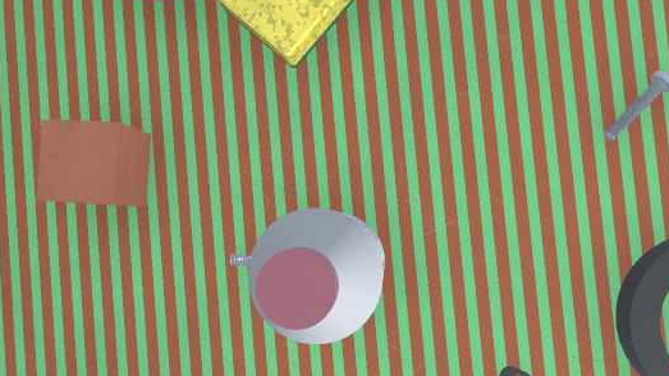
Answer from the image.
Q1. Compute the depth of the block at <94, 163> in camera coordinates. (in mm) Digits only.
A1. 385

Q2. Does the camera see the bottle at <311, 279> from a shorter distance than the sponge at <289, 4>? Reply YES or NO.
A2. YES

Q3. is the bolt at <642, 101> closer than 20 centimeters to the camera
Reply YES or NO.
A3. NO

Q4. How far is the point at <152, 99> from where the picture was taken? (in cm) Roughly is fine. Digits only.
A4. 44

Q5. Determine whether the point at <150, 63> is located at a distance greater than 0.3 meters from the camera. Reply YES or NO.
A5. YES

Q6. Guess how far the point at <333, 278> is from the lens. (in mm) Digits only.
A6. 225

